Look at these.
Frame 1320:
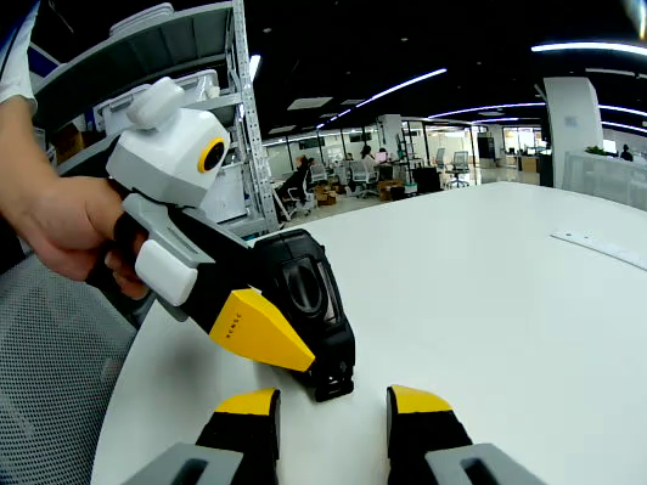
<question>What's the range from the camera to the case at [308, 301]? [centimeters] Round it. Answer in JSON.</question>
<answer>{"value_cm": 14}</answer>
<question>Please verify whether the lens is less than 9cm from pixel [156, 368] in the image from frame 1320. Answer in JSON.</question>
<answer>{"value": false}</answer>
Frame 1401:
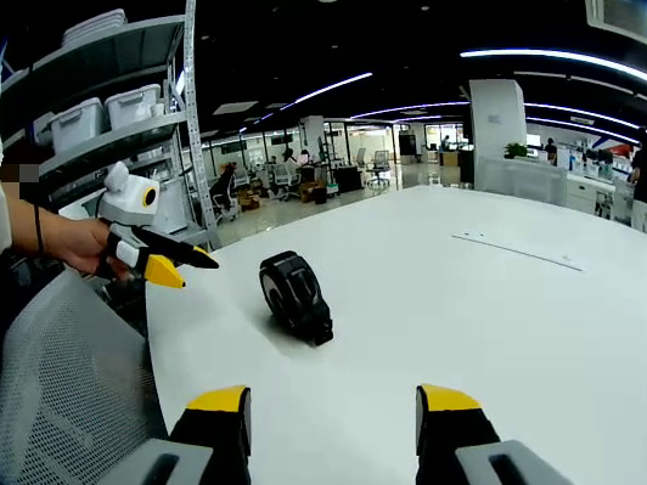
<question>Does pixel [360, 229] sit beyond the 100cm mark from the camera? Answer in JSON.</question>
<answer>{"value": false}</answer>
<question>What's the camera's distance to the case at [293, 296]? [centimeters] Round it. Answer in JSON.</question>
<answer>{"value_cm": 26}</answer>
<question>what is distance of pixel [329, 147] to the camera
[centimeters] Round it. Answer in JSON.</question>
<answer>{"value_cm": 557}</answer>
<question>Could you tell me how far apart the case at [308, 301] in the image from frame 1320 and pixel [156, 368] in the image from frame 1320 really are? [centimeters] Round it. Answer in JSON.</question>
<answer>{"value_cm": 17}</answer>
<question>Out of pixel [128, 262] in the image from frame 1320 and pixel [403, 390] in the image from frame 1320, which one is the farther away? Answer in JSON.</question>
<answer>{"value": "pixel [128, 262] in the image from frame 1320"}</answer>
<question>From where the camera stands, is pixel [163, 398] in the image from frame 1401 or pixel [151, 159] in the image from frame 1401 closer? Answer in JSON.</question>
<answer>{"value": "pixel [163, 398] in the image from frame 1401"}</answer>
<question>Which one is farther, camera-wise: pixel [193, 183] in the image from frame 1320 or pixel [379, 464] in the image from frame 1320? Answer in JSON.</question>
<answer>{"value": "pixel [193, 183] in the image from frame 1320"}</answer>
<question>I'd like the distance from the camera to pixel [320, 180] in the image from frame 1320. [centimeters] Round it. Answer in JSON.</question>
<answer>{"value_cm": 569}</answer>
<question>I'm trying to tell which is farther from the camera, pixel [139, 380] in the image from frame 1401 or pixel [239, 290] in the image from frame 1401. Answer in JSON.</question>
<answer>{"value": "pixel [239, 290] in the image from frame 1401"}</answer>
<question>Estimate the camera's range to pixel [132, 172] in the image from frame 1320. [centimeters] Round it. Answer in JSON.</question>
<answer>{"value_cm": 12}</answer>
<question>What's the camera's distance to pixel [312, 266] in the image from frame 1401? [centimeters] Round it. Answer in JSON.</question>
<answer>{"value_cm": 45}</answer>
